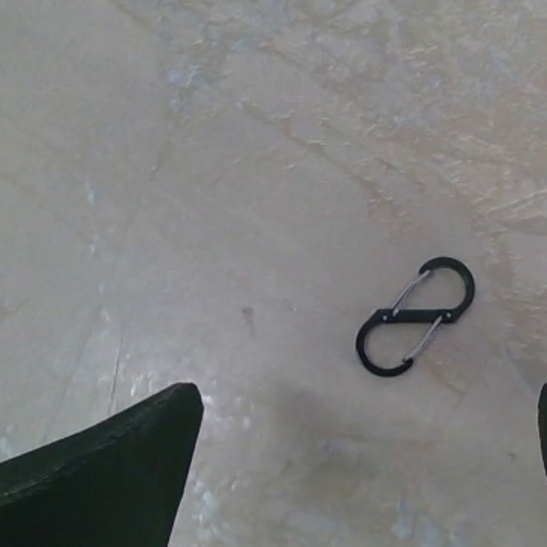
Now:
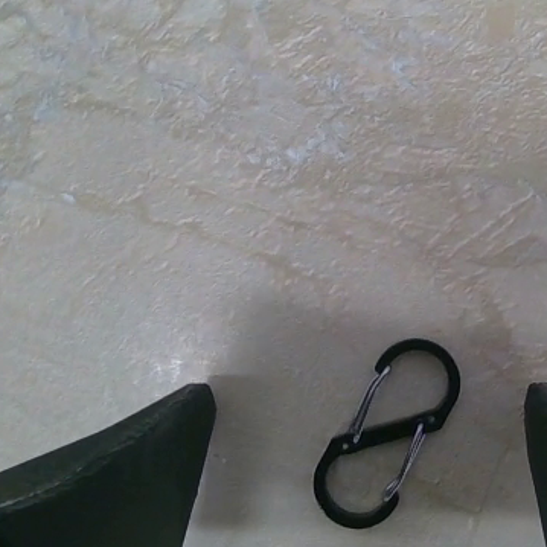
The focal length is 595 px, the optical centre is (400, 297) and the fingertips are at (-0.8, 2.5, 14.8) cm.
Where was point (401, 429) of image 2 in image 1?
[426, 316]
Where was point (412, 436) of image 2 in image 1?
[431, 323]
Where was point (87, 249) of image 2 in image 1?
[241, 141]
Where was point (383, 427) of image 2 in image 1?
[414, 311]
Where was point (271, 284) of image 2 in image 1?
[361, 198]
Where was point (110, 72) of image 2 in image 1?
[290, 34]
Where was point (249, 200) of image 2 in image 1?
[360, 140]
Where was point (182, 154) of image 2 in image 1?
[323, 99]
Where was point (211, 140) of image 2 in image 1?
[345, 96]
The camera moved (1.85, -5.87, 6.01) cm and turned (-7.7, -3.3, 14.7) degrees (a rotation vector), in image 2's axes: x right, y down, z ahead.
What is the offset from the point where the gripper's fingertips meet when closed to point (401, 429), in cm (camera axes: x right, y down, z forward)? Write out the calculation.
Match in image 1: (426, 316)
Lens distortion: small
With the camera's turn undone = (426, 316) rotated by (7.7, 3.3, -14.7) degrees = (454, 225)
Shift in y = 225 − 429 = -204 px
Pixels from centre = 225 − 297 = -72 px
Depth = (focal length × move down − pixels from centre × move ahead) ÷ shift = (595 × (-5.87) − (-72) × 6.01) ÷ (-204) = (-3492.65 − (-432.72)) ÷ (-204) = -3059.93 ÷ (-204) = 15.0 cm
Right of the camera = (x − centre x) × depth ÷ focal length = (401 − 400) × 15.0 ÷ 595 = 0.0 cm
Down from the camera = (y − centre y) × depth ÷ focal length = (429 − 297) × 15.0 ÷ 595 = 3.3 cm
Offset = (right, down, depth) − fingertips = (0.0, 3.3, 15.0) − (-0.8, 2.5, 14.8) = (0.8, 0.8, 0.2) cm
Between the fingers? yes
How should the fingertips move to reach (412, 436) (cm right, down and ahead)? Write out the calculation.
Match in image 1: (431, 323)
Lens distortion: small
With the camera's turn undone = (431, 323) rotated by (7.7, 3.3, -14.7) degrees = (461, 230)
Shift in y = 230 − 436 = -206 px
Pixels from centre = 230 − 297 = -67 px
Depth = (focal length × move down − pixels from centre × move ahead) ÷ shift = (595 × (-5.87) − (-67) × 6.01) ÷ (-206) = (-3492.65 − (-402.67)) ÷ (-206) = -3089.98 ÷ (-206) = 15.0 cm
Right of the camera = (x − centre x) × depth ÷ focal length = (412 − 400) × 15.0 ÷ 595 = 0.3 cm
Down from the camera = (y − centre y) × depth ÷ focal length = (436 − 297) × 15.0 ÷ 595 = 3.5 cm
Offset = (right, down, depth) − fingertips = (0.3, 3.5, 15.0) − (-0.8, 2.5, 14.8) = (1.1, 1.0, 0.2) cm
Between the fingers? yes
